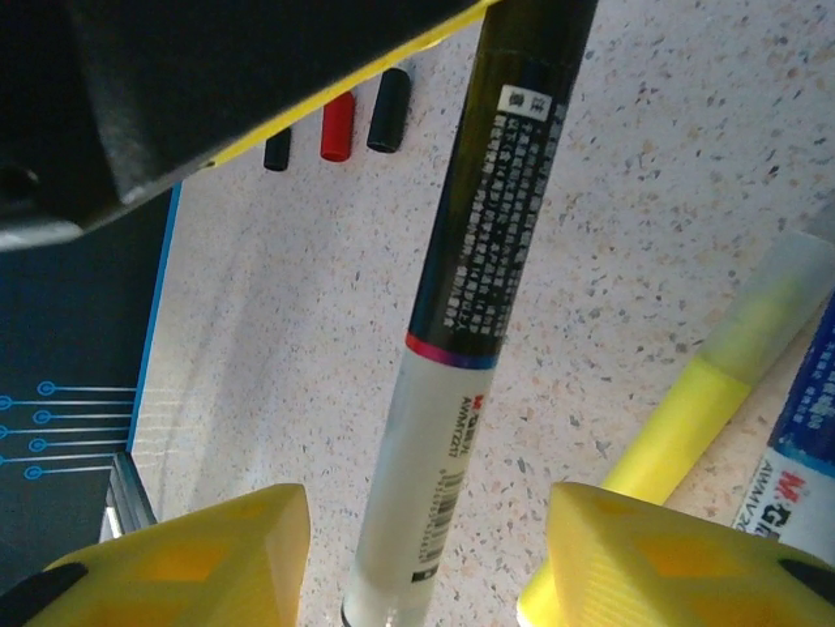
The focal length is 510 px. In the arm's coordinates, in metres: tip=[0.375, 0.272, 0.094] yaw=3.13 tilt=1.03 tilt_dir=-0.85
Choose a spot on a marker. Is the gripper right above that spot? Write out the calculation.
Marker: pixel (531, 42)
Going straight down, the gripper lands at: (426, 508)
Offset right in the picture ≈ 0.040 m
Offset up in the picture ≈ 0.064 m
Picture right, in the arm's axes = (cos(yaw), sin(yaw)) = (cos(3.13), sin(3.13)) = (-1.000, 0.012)
Picture up, in the arm's axes = (-sin(yaw), cos(yaw)) = (-0.012, -1.000)
Move = offset right · picture right + offset up · picture up = 0.040 · (-1.000, 0.012) + 0.064 · (-0.012, -1.000) = (-0.041, -0.064) m
Goal = tip + move = (0.375, 0.272) + (-0.041, -0.064) = (0.334, 0.208) m
Distance to move = √((-0.041)² + (-0.064)²) = 0.076 m
Lined up (within 0.02 m)? 0.076 ≥ 0.02, so no
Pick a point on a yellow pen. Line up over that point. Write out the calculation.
Yellow pen: pixel (792, 280)
Going straight down, the gripper lands at: (426, 508)
Offset right in the picture ≈ 0.047 m
Offset up in the picture ≈ 0.047 m
Picture right, in the arm's axes = (cos(yaw), sin(yaw)) = (cos(3.13), sin(3.13)) = (-1.000, 0.012)
Picture up, in the arm's axes = (-sin(yaw), cos(yaw)) = (-0.012, -1.000)
Move = offset right · picture right + offset up · picture up = 0.047 · (-1.000, 0.012) + 0.047 · (-0.012, -1.000) = (-0.048, -0.046) m
Goal = tip + move = (0.375, 0.272) + (-0.048, -0.046) = (0.327, 0.226) m
Distance to move = √((-0.048)² + (-0.046)²) = 0.066 m
Already lined up (within 0.02 m)? 0.066 ≥ 0.02, so no
